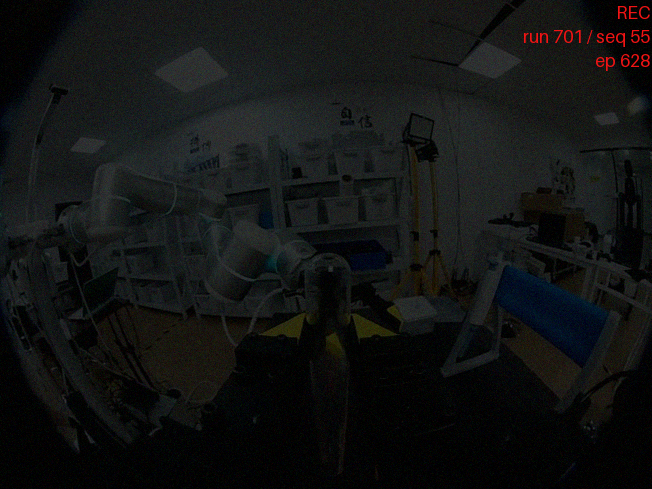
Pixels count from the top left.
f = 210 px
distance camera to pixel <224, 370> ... 1.30 metres
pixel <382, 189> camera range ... 1.65 metres
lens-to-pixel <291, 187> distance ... 2.23 metres
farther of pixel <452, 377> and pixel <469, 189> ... pixel <469, 189>
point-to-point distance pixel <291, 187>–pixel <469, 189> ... 2.18 metres
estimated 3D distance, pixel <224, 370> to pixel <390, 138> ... 2.80 metres
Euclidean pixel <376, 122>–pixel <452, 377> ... 2.48 metres
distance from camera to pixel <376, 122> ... 2.18 metres
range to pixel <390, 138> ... 2.21 metres
